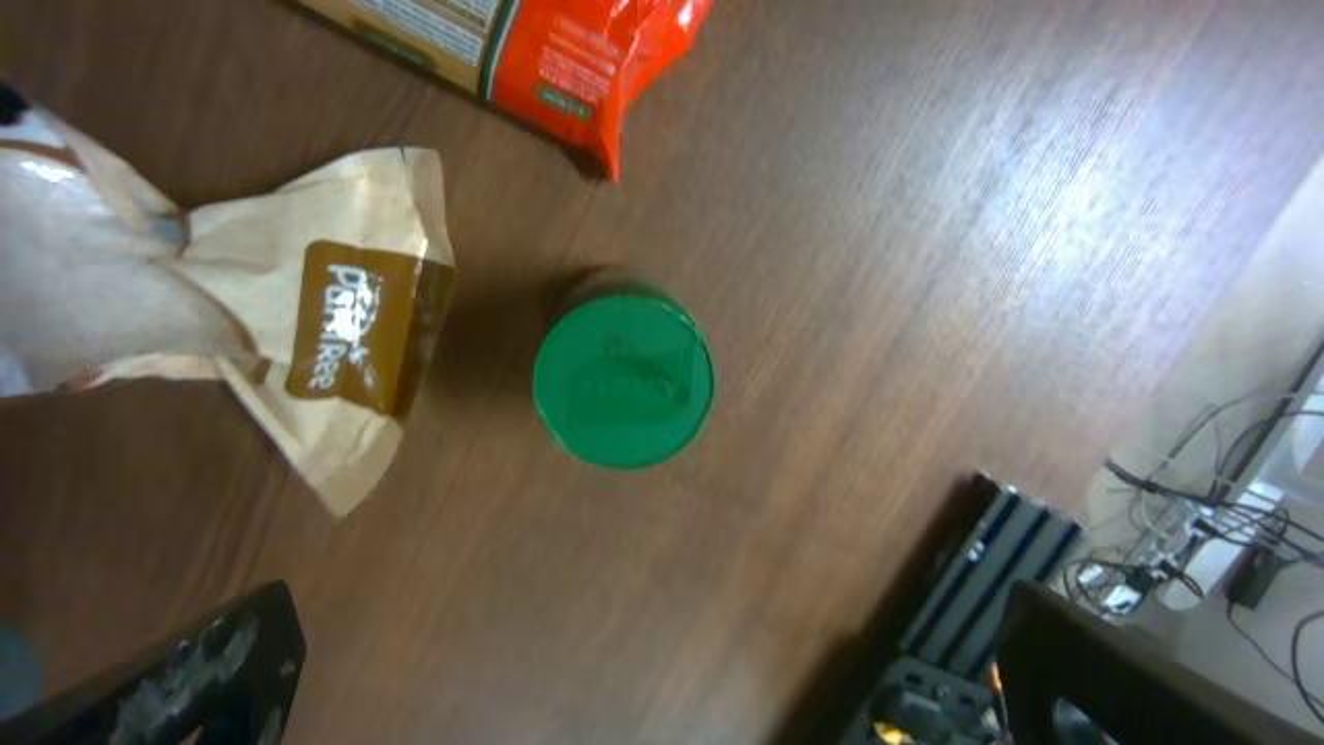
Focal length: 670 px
Should I advise someone starting from the green cap near (623, 371) to search to the right in the image for the packet near (274, 292)?
Options: no | yes
Answer: no
Which side of the packet near (274, 292) needs a block so the green cap near (623, 371) can't slide sideways into it, left or right, from the camera's view?
Options: left | right
Answer: right
